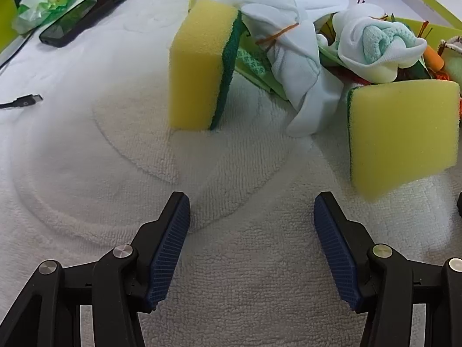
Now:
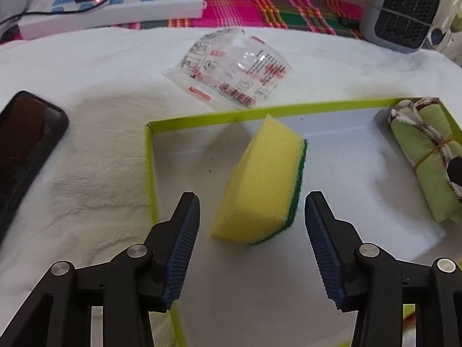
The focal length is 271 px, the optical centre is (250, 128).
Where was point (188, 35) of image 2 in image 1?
out of view
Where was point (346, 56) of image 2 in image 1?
out of view
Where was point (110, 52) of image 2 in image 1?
out of view
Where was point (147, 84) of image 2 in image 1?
out of view
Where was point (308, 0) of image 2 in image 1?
out of view
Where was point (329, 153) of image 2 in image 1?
out of view
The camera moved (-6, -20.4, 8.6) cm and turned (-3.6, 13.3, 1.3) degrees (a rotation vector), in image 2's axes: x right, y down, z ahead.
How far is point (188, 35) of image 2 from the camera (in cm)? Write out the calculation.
In image 1: out of view, so can't triangulate
Depth by eye ≈ 26.7 cm
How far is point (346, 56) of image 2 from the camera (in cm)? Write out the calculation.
In image 1: out of view, so can't triangulate
Depth by eye ≈ 31.2 cm
